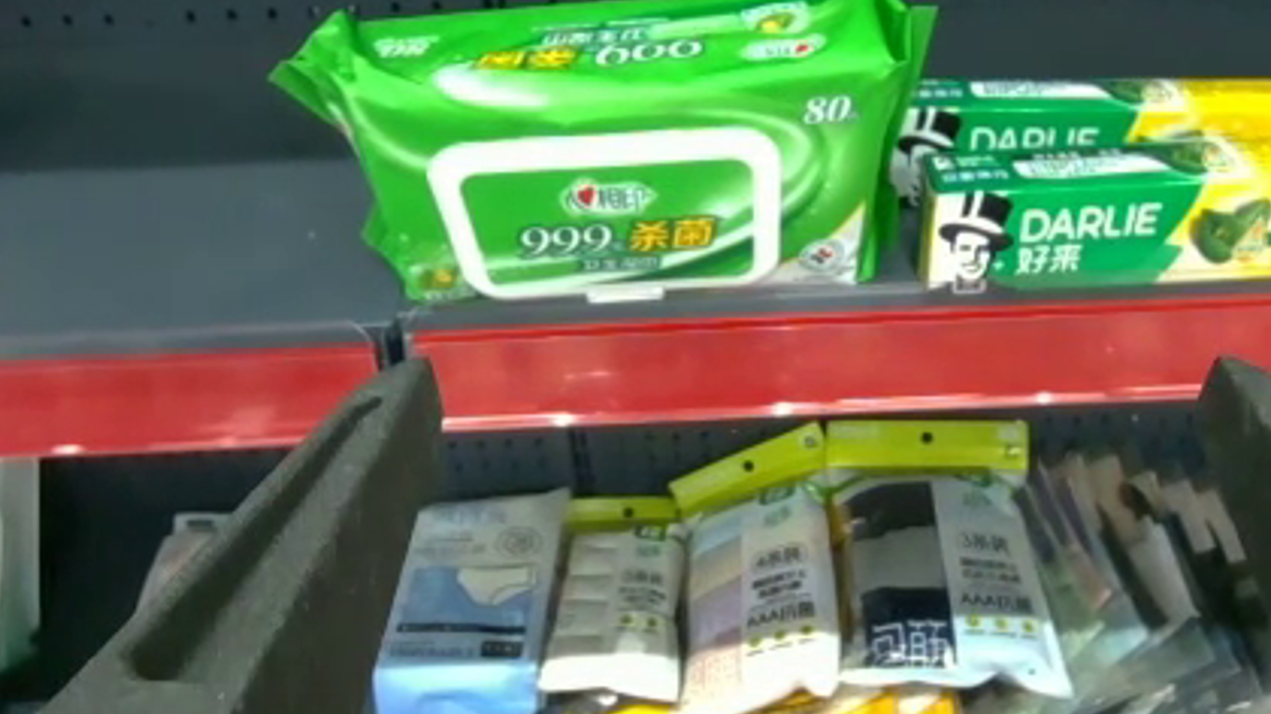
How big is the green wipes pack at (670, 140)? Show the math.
True span ≈ 17.9 cm
Edges: (365, 165), (896, 122)
Span in the image = √((896 - 365)² + (165 - 122)²) = 533 px
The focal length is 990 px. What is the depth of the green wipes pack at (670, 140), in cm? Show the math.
Depth = focal length × true span / span in the image = 990 × 17.9 / 533 = 33.2 cm
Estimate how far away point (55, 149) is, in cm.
50.6
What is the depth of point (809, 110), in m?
0.33
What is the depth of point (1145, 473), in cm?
91.0
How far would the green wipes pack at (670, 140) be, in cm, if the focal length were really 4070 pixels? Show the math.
Depth = focal length × true span / span in the image = 4070 × 17.9 / 533 = 136.7 cm
